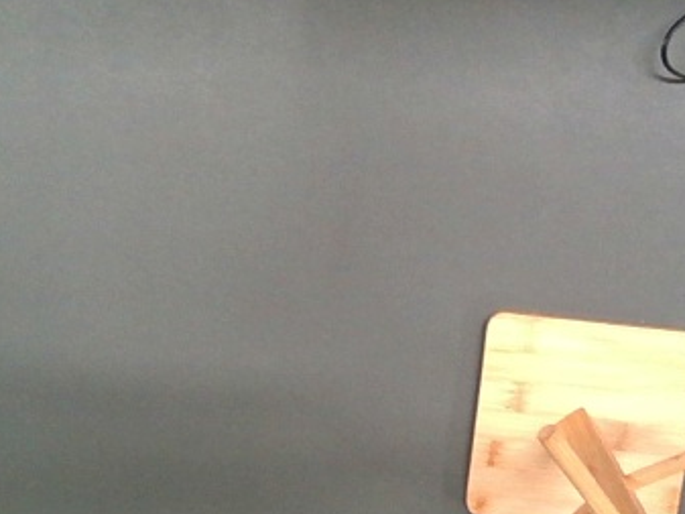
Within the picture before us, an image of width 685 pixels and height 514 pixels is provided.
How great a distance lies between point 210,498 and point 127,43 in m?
0.349

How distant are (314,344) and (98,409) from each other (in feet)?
0.585

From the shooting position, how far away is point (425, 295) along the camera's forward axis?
58.3 centimetres

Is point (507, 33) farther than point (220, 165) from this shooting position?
No

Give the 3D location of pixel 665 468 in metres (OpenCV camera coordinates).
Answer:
(0.186, 0.121, 0.429)

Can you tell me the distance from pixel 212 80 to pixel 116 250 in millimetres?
146

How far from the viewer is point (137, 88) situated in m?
0.595

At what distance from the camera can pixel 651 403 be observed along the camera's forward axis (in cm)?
55.7

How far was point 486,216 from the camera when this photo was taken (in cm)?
57.1

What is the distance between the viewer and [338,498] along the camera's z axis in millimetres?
609

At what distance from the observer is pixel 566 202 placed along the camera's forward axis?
1.846 feet

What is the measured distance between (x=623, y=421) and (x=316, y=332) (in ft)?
0.785

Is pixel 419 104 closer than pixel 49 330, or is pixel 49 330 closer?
pixel 419 104

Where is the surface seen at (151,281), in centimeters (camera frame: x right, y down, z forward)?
(-14.3, 1.9, 61.0)

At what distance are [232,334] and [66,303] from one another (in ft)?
0.426

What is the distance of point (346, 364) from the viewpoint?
597 millimetres

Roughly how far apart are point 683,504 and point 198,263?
1.363 ft

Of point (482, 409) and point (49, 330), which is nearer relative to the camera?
point (482, 409)

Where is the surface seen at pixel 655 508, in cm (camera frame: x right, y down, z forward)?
(23.7, 19.1, 56.5)

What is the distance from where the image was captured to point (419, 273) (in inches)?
22.92

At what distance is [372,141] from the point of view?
577 millimetres
